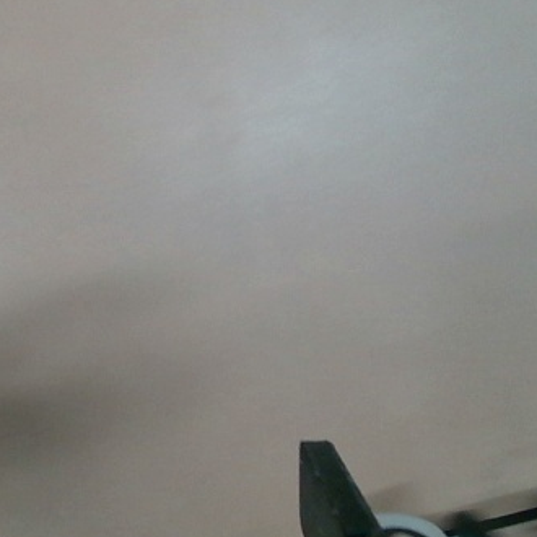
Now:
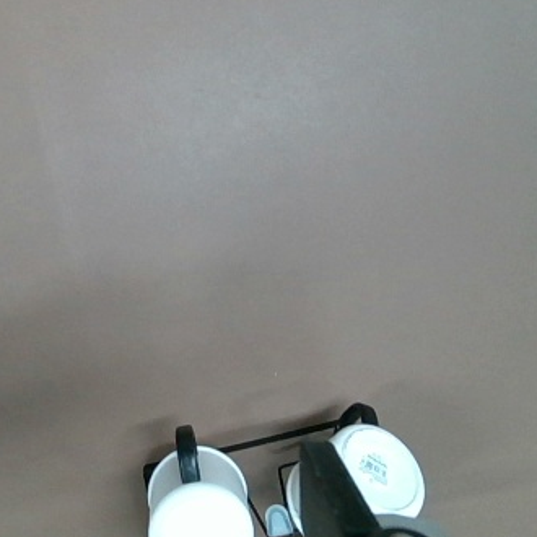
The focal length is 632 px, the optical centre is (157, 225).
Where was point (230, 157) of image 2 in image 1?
[475, 145]
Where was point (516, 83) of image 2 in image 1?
out of view
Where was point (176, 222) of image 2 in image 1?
[406, 232]
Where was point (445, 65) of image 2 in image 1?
out of view
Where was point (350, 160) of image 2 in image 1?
out of view
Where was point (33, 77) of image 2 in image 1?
[216, 49]
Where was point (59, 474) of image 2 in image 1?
out of view
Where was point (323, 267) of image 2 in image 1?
out of view
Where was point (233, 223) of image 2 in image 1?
[480, 232]
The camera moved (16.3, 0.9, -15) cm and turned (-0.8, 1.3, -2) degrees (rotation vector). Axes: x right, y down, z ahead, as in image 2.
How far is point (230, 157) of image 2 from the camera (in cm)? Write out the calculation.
In image 1: (475, 145)
Lens distortion: small
Corrected for the turn = (475, 145) rotated by (0.8, -1.3, 2) degrees = (460, 148)
Parallax in x = 460 - 230 = 230 px
Pixels from centre = 460 - 157 = 303 px
Depth = (focal length × move right - pixels from centre × move ahead) / parallax = (632 × 16.3 - 303 × (-15)) / 230 = (10301.6 - (-4545)) / 230 = 14846.6 / 230 = 64.6 cm
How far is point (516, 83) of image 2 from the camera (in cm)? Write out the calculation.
In image 1: out of view, so can't triangulate
Depth by eye ≈ 63.5 cm
